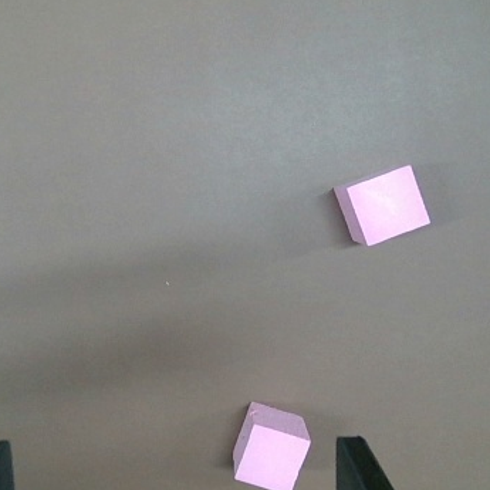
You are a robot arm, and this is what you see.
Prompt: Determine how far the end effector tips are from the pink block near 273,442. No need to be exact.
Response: About 405 mm.

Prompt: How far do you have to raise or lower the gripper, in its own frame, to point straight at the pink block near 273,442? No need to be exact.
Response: Down: 177 mm.

